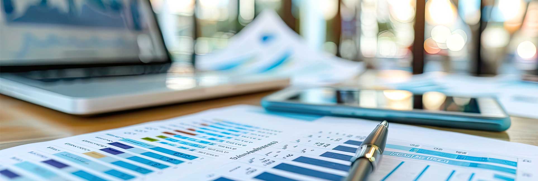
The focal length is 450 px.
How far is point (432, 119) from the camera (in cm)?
24.1
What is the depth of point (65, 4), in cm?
39.4
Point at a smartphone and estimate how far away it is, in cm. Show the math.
Pixel: (392, 106)
Edge pixels: (263, 98), (509, 117)
Size in the image = √((509 - 263)² + (117 - 98)²) = 247 px
True size ≈ 15.0 cm
Depth = focal length · true size / size in the image = 450 · 15.0 / 247 = 27.3 cm
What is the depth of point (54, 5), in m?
0.385
